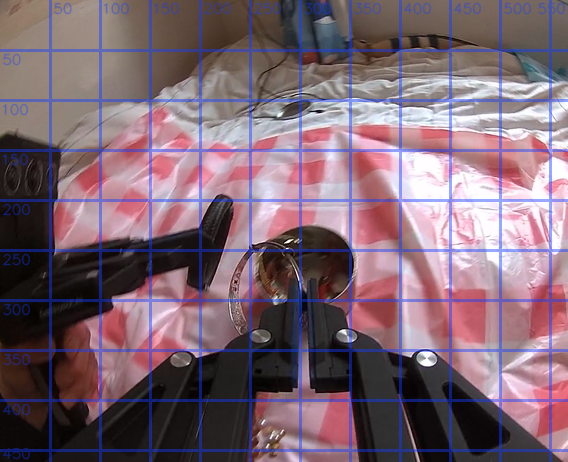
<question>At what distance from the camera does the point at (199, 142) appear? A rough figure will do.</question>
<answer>56 cm.</answer>
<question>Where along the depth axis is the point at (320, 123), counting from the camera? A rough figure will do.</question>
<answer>52 cm.</answer>
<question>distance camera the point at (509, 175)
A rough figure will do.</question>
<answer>27 cm.</answer>
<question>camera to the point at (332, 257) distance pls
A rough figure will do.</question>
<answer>27 cm.</answer>
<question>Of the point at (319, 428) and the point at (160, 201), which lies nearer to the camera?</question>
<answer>The point at (319, 428).</answer>
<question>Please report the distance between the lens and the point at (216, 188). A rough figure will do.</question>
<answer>44 cm.</answer>
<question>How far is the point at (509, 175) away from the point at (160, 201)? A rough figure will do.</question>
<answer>61 cm.</answer>
